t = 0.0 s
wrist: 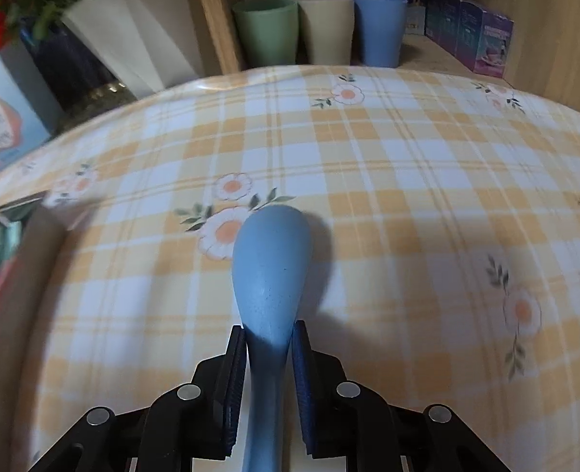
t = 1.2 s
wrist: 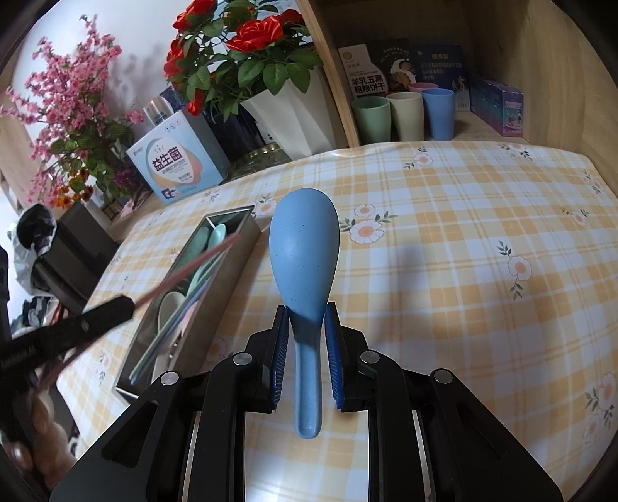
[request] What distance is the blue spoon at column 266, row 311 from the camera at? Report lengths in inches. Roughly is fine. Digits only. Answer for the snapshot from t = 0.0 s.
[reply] 4
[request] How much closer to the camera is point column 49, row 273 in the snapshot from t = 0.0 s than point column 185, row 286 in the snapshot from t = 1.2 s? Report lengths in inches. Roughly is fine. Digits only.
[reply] 5
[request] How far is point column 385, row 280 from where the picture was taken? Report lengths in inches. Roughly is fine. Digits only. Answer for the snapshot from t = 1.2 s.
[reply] 8
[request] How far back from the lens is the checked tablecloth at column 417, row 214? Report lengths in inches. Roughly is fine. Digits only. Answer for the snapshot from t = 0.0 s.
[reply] 7
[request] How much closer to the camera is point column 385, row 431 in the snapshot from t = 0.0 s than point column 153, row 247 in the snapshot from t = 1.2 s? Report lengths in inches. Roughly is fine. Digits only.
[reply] 15
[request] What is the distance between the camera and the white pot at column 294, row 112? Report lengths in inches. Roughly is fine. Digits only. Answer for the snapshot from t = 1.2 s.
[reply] 14
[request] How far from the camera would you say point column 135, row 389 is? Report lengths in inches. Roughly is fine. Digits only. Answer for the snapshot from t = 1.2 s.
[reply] 8
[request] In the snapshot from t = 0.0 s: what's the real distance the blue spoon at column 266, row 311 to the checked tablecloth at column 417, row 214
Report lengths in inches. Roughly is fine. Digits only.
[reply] 4
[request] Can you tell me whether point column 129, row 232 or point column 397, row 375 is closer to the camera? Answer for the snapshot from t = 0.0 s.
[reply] point column 397, row 375
